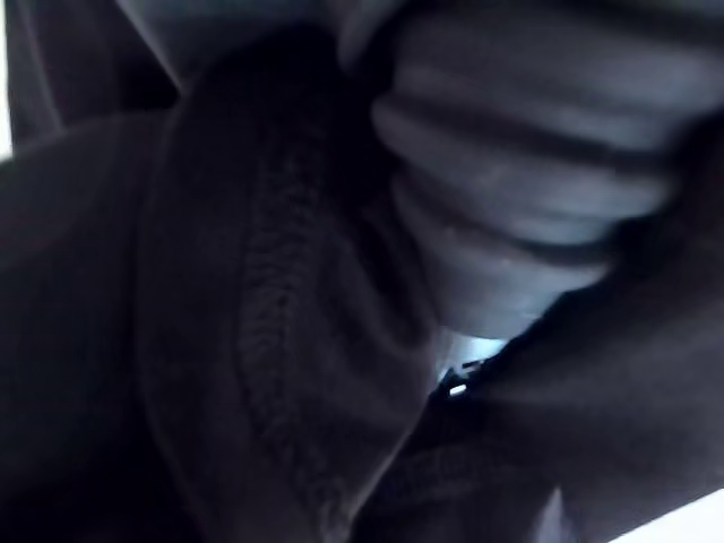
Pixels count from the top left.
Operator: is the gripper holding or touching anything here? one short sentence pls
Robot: The ribbed grey part looks to be up against dark fabric, but I can't tell if it has a firm grip.
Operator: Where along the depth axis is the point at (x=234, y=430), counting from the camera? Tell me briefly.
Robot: I'd estimate 5.2 cm.
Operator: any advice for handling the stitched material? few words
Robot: Pull gently, avoid snagging the seam.
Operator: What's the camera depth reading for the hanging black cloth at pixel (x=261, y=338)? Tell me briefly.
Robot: Around 5.5 cm.
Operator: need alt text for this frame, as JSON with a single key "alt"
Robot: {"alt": "Dim, blurry close-up of dark stitched fabric beside a ribbed grey part"}
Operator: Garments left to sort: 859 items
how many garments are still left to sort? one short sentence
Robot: There are 859 items left to sort.
